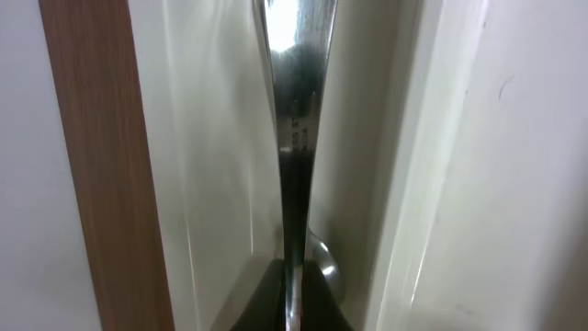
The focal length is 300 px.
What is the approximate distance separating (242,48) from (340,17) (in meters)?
0.052

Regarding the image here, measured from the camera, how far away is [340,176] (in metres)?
0.156

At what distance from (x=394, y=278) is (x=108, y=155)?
234 mm

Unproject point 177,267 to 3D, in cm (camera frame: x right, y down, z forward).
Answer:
(-6.3, 5.7, 16.6)

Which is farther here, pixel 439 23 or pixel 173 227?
pixel 173 227

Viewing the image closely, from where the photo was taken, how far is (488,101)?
118 millimetres

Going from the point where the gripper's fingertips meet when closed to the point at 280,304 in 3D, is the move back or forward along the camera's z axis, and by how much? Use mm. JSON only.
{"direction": "back", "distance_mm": 27}

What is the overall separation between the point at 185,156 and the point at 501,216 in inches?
5.71

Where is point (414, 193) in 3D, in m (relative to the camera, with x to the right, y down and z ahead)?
(0.059, 0.014, 0.142)

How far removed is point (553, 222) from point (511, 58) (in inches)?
2.73

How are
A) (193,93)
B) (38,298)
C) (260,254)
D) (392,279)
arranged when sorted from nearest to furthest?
(193,93)
(392,279)
(260,254)
(38,298)

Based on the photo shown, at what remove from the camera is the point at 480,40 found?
113mm

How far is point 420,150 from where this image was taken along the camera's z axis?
0.135 metres

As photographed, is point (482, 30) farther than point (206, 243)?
No

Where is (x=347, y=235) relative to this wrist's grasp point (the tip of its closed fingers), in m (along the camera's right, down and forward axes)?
(0.031, 0.005, 0.070)

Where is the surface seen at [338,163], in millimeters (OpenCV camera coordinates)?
(24, -1, 154)

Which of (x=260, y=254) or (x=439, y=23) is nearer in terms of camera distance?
(x=439, y=23)

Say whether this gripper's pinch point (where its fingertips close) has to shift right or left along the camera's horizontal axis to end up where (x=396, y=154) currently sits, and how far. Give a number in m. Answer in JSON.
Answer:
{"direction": "right", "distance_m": 0.050}

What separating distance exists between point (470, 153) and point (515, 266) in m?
0.057

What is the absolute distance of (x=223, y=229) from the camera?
0.581 ft

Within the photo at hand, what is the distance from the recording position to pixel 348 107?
0.143 m

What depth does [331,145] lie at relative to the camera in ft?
0.503

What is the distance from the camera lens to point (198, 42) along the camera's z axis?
13.5 cm

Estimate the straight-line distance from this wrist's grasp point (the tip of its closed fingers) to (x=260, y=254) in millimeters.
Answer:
109

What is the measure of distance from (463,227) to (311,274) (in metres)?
0.094

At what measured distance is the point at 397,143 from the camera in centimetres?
13.8

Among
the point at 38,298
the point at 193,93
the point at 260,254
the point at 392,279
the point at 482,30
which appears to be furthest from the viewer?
the point at 38,298
